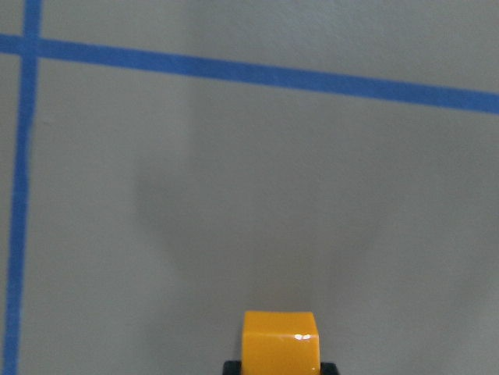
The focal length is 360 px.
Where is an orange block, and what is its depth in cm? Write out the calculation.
Position in the image: (279, 340)
Edges: (242, 342), (318, 342)
Span in the image = 318 − 242 = 76 px
Physical span ≈ 3.0 cm
Depth = focal length × physical span ÷ span in the image = 360 × 3.0 ÷ 76 = 14.2 cm
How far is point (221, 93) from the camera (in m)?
0.19
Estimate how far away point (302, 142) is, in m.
0.19
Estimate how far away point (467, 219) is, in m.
0.18
